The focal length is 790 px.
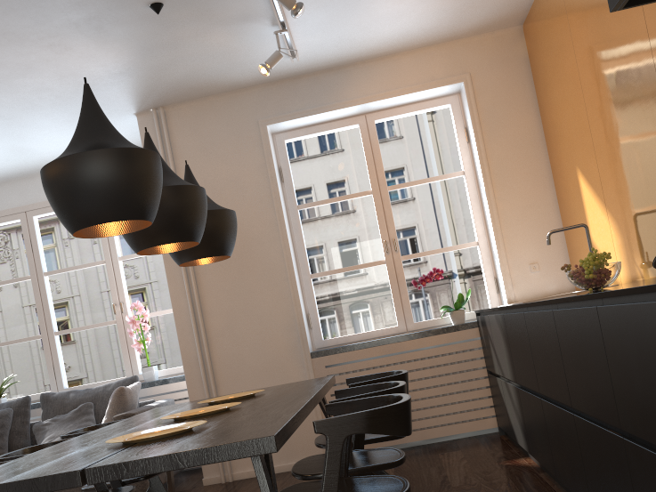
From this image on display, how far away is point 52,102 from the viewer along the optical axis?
17.4 feet

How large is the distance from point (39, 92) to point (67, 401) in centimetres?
239

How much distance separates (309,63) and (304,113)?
361mm

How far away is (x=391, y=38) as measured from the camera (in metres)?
5.46

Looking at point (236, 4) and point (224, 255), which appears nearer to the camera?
point (224, 255)

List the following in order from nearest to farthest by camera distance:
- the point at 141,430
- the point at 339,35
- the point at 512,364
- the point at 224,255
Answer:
the point at 141,430 → the point at 224,255 → the point at 512,364 → the point at 339,35

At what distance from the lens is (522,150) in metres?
5.66

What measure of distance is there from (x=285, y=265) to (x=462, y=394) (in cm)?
156

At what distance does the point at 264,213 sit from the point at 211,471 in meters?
1.92

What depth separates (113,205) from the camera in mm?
2559

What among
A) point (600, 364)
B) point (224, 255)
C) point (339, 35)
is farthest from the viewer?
point (339, 35)

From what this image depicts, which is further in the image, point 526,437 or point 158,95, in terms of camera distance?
point 158,95

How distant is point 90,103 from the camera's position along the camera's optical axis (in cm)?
273

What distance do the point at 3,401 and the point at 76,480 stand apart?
16.3ft

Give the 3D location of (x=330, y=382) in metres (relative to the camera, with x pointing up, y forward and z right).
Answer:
(-0.73, 4.17, 0.01)

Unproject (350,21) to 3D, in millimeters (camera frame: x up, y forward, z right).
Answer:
(1377, 5016, 133)

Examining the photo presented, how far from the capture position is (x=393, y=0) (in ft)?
15.9

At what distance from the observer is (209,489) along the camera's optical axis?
5.37 m

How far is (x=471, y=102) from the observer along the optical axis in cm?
571

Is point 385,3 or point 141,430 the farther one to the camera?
point 385,3

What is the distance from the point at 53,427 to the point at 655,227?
4354 millimetres

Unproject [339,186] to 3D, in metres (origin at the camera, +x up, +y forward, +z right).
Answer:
(4.27, 57.71, 0.81)

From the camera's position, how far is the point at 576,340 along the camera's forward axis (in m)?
2.74
